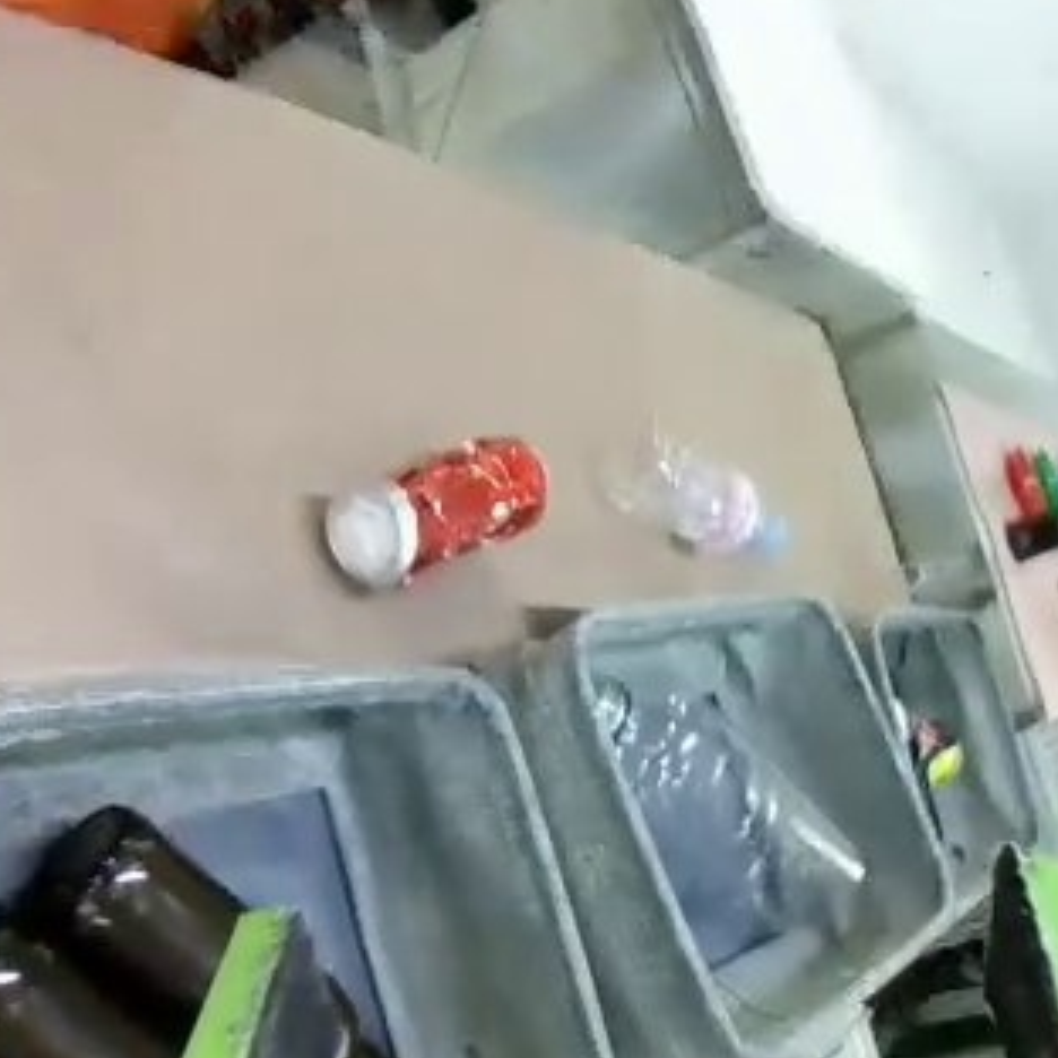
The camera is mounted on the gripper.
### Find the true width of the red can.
46 millimeters

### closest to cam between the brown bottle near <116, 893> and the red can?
the brown bottle

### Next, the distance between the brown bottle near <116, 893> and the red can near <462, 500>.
278 millimeters

